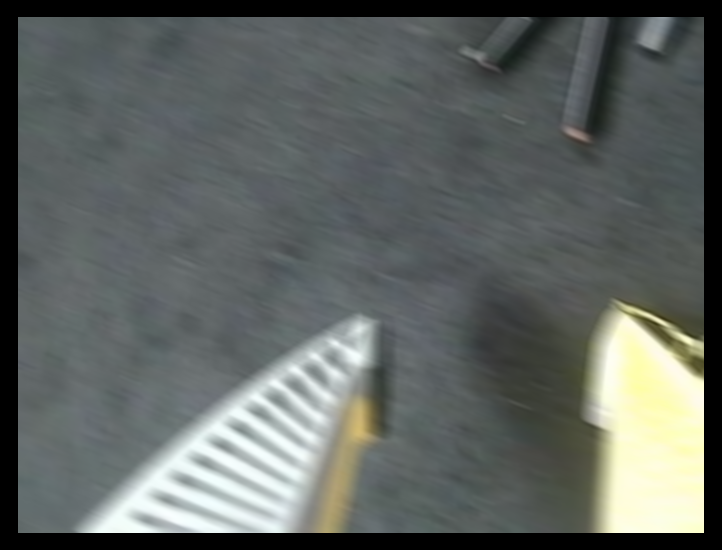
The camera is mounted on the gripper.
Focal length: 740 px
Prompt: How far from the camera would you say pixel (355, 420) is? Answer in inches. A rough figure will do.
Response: 4 inches

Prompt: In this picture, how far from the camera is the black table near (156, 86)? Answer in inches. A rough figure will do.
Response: 7 inches

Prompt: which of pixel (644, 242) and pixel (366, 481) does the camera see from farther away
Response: Pixel (366, 481)

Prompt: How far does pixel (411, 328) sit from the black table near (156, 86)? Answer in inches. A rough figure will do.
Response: 3 inches

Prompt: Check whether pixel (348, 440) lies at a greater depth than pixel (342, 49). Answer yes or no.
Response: No

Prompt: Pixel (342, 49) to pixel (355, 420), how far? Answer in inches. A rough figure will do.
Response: 3 inches

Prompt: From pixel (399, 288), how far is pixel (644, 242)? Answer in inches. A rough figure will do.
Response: 2 inches

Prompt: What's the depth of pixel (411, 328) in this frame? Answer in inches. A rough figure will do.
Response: 6 inches

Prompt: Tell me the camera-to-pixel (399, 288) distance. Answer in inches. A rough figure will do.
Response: 6 inches

